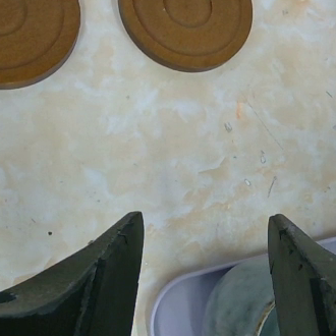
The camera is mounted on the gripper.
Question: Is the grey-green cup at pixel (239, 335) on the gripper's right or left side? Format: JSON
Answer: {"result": "right"}

